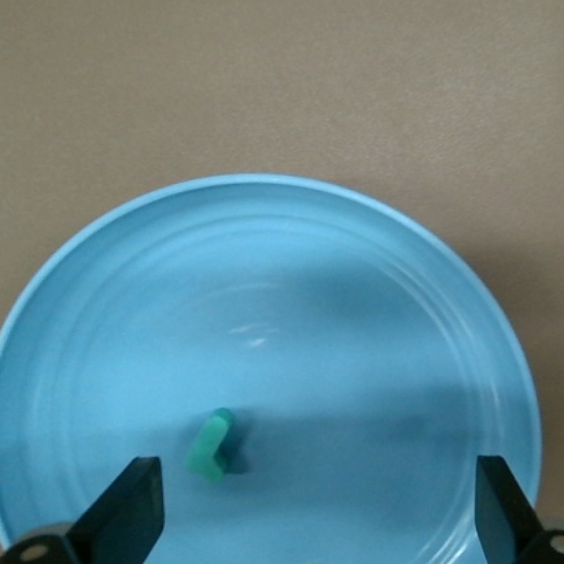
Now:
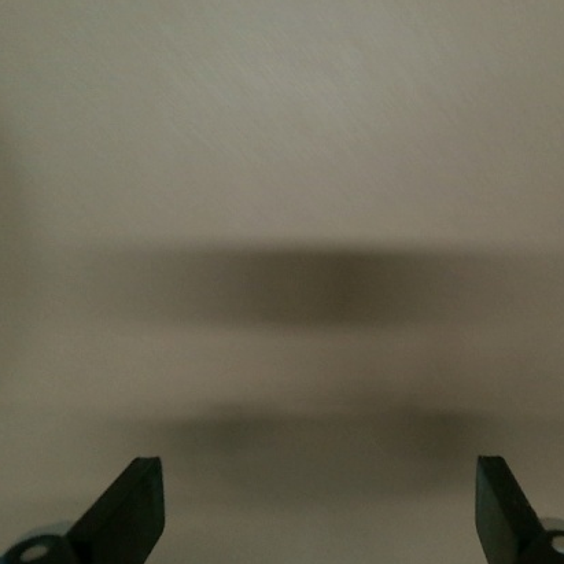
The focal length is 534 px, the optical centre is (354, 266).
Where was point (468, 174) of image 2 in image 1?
out of view
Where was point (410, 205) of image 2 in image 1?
out of view
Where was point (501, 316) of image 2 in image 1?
out of view
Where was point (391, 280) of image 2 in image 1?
out of view
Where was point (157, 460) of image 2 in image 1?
on the gripper
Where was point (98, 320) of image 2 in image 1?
out of view
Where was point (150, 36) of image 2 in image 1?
out of view
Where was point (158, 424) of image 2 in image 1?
out of view
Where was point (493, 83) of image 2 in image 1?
out of view
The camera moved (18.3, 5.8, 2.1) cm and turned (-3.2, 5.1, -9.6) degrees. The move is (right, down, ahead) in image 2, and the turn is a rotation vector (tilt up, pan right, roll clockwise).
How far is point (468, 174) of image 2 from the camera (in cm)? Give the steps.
Same point in image 1: out of view, so can't triangulate
Depth by eye ~ 20.0 cm
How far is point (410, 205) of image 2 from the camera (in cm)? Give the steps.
Same point in image 1: out of view, so can't triangulate
Depth by eye ~ 20.0 cm
